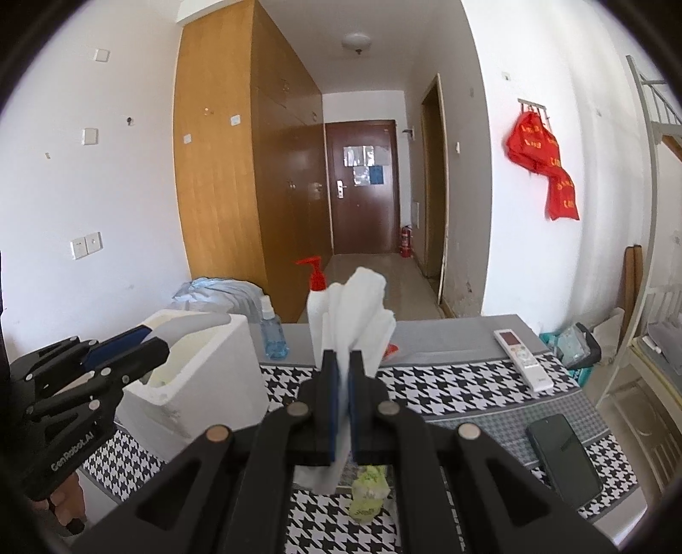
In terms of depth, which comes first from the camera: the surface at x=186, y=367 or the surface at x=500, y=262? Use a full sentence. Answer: Weighing the surface at x=186, y=367 against the surface at x=500, y=262 for camera distance, the nearer is the surface at x=186, y=367.
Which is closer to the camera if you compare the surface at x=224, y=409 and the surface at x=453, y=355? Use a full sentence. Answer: Of the two, the surface at x=224, y=409 and the surface at x=453, y=355, the one nearest the camera is the surface at x=224, y=409.
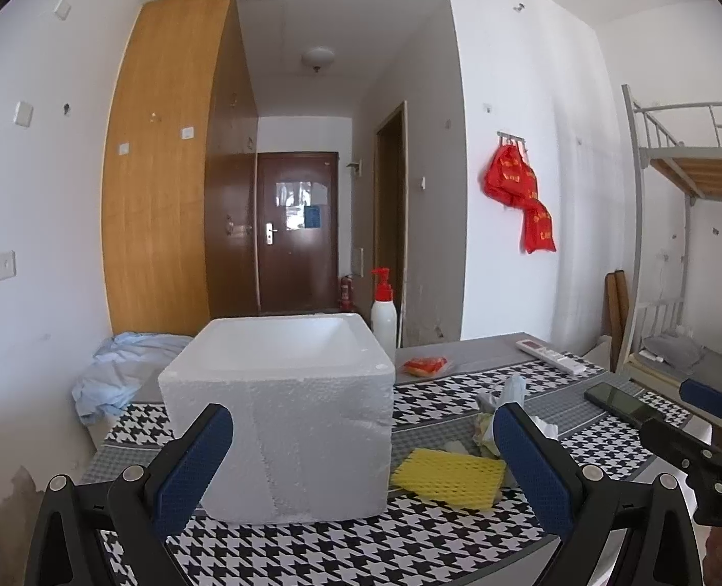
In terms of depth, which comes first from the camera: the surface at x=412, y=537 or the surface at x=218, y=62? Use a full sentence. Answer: Weighing the surface at x=412, y=537 against the surface at x=218, y=62 for camera distance, the nearer is the surface at x=412, y=537.
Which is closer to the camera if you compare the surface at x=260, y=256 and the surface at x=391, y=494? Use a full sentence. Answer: Of the two, the surface at x=260, y=256 and the surface at x=391, y=494, the one nearest the camera is the surface at x=391, y=494.
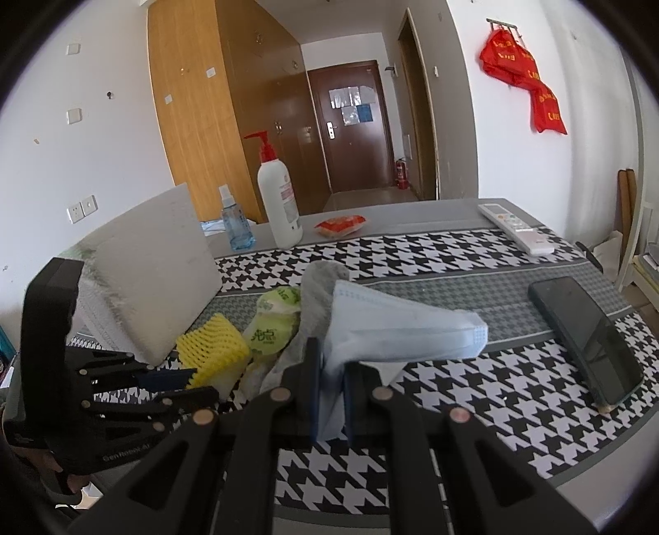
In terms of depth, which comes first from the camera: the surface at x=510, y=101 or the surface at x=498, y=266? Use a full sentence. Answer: Weighing the surface at x=510, y=101 against the surface at x=498, y=266 for camera distance, the nearer is the surface at x=498, y=266.
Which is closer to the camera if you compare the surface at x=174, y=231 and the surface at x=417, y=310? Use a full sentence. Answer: Of the two, the surface at x=174, y=231 and the surface at x=417, y=310, the one nearest the camera is the surface at x=417, y=310.
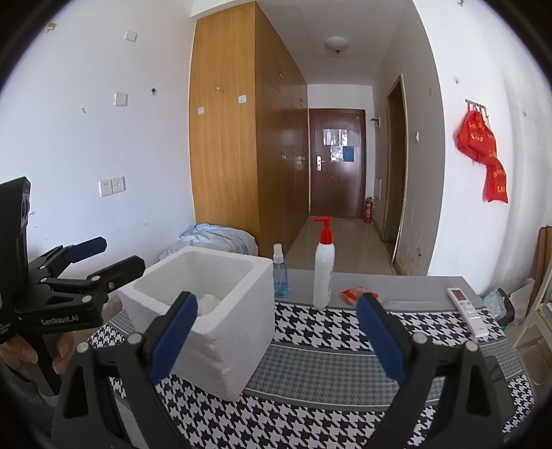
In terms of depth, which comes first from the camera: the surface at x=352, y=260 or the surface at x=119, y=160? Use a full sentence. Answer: Weighing the surface at x=352, y=260 against the surface at x=119, y=160 for camera distance, the nearer is the surface at x=119, y=160.
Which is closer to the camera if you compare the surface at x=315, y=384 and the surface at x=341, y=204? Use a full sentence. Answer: Of the two, the surface at x=315, y=384 and the surface at x=341, y=204, the one nearest the camera is the surface at x=315, y=384.
